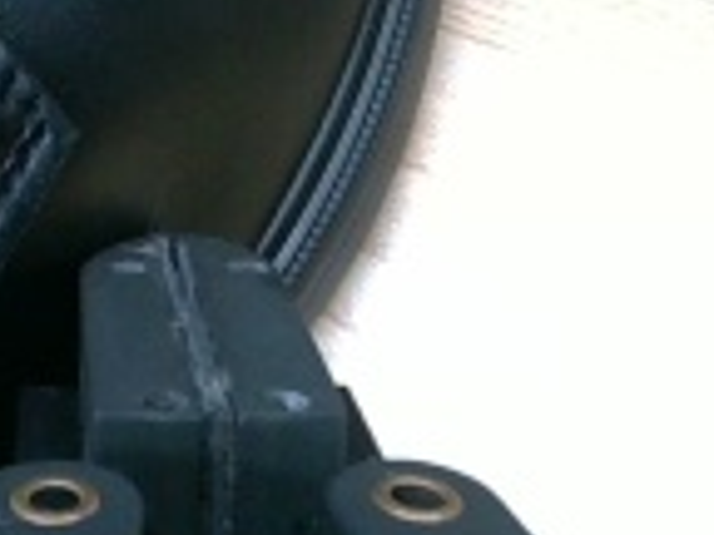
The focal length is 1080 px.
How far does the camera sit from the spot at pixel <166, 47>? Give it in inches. ~3.9 inches.
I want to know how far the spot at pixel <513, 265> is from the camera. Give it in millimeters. ~133 millimeters.
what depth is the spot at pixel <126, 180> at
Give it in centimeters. ~9.4 centimeters.
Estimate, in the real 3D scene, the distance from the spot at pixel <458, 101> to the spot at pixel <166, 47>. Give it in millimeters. ~50 millimeters.
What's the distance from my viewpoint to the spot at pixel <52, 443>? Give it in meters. ~0.086 meters.
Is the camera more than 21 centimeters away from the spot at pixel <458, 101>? Nope.
